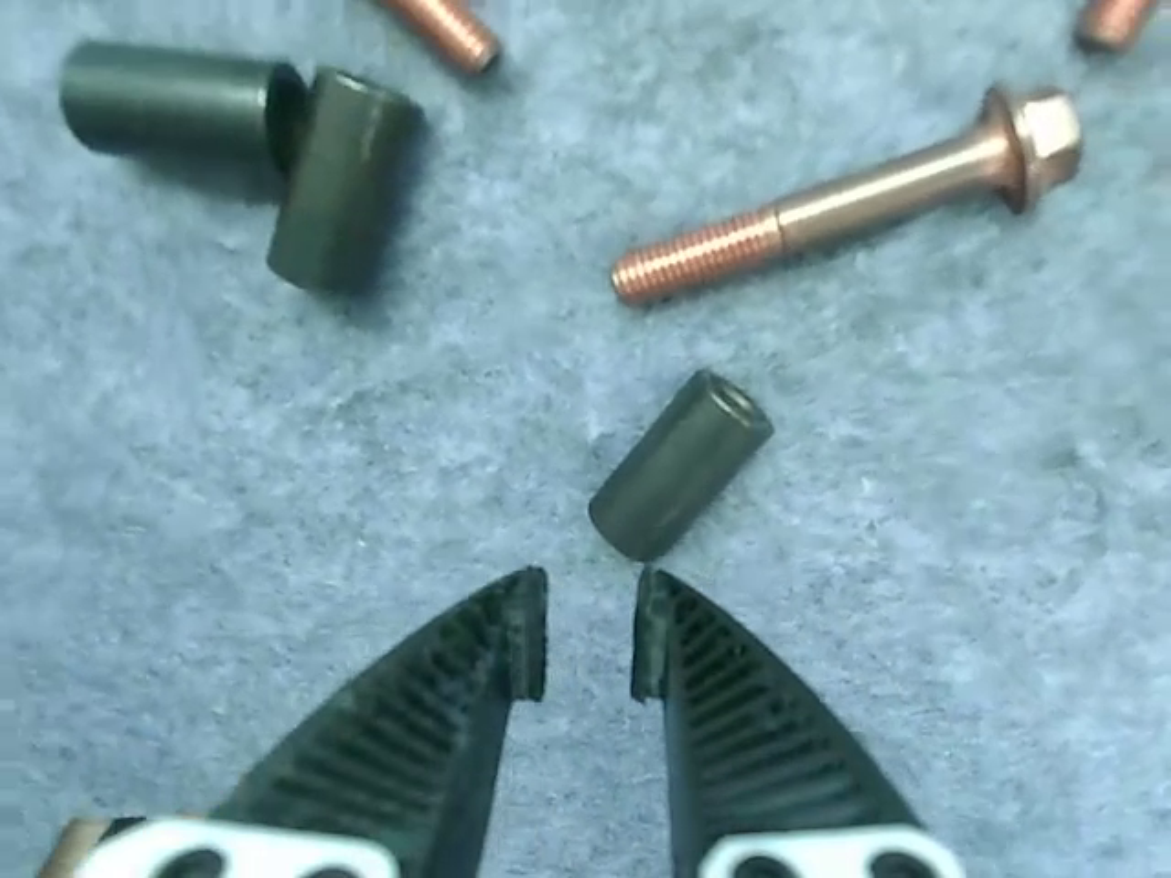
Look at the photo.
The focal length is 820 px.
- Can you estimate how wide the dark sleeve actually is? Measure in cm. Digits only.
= 1.7
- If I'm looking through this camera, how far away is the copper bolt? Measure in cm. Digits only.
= 13.4
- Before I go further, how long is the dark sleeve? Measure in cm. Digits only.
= 3.8
